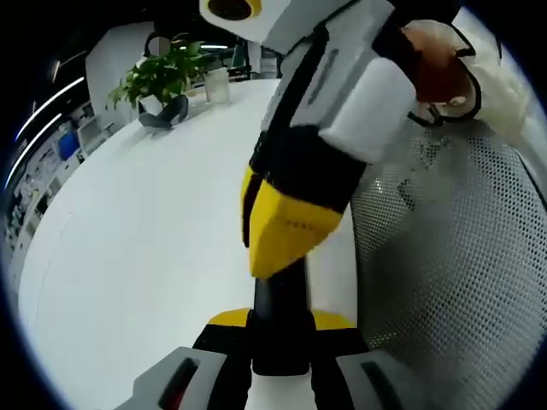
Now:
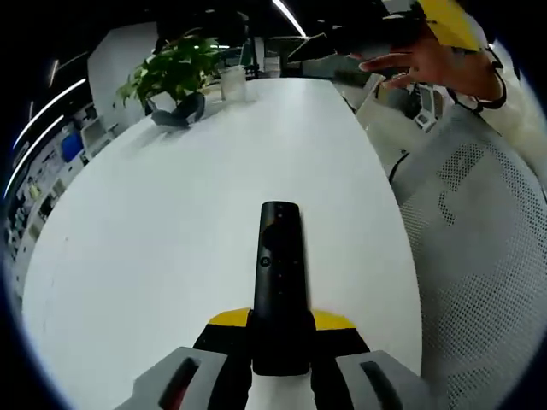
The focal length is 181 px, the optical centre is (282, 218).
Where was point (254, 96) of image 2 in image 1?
[237, 97]
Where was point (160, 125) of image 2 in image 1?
[146, 126]
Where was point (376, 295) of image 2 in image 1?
hidden
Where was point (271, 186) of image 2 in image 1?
[224, 178]
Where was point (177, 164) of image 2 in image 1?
[155, 162]
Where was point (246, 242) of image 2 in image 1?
[192, 224]
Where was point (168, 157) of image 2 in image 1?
[150, 156]
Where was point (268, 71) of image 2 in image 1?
[264, 72]
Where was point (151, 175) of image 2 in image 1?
[134, 172]
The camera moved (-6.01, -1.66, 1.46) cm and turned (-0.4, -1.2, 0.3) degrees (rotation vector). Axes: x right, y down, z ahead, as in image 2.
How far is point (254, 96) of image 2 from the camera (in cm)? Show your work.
Same point in image 1: (237, 97)
Lens distortion: too large to triangulate
Estimated depth ≈ 61.0 cm
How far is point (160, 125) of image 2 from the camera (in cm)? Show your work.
Same point in image 1: (146, 126)
Lens distortion: too large to triangulate
Estimated depth ≈ 34.6 cm
